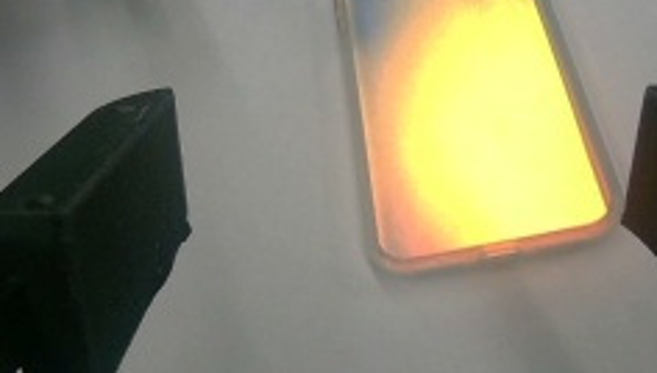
nearer item, the surface at column 566, row 327 vs the surface at column 193, row 104 - the surface at column 566, row 327
distance camera to the surface at column 519, row 135 - 189 mm
real distance the surface at column 193, row 104 to the surface at column 87, row 6 - 90 mm
distance from camera to the surface at column 382, row 335 - 177 mm
more distant: the surface at column 87, row 6 or the surface at column 179, row 93 - the surface at column 87, row 6
the surface at column 321, row 73 depth value - 223 mm
Distance (the surface at column 519, row 135, the surface at column 179, row 93) - 131 mm
